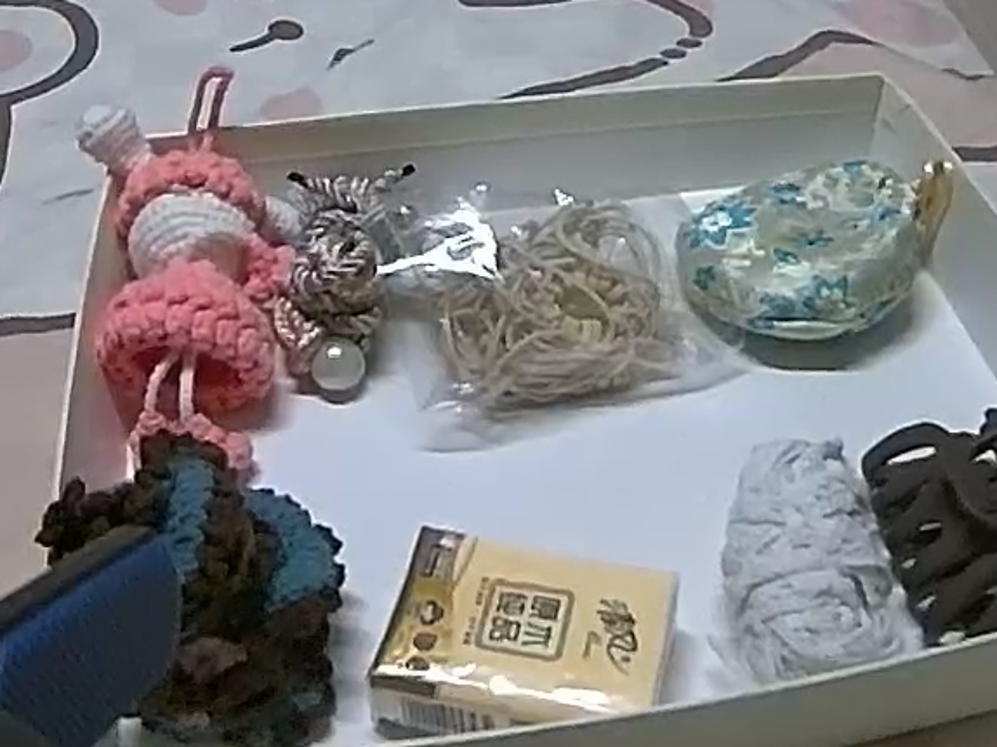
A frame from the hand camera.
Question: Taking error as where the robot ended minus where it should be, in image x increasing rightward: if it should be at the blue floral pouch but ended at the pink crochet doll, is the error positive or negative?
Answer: Negative

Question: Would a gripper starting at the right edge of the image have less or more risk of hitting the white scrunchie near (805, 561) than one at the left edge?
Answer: More

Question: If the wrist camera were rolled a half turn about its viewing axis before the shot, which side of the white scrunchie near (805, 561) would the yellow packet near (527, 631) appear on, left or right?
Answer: Right

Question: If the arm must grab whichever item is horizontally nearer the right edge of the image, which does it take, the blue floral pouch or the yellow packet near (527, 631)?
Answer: The blue floral pouch

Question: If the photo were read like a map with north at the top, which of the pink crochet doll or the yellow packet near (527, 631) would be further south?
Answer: The yellow packet

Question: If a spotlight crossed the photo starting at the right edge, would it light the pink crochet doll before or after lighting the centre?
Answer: After

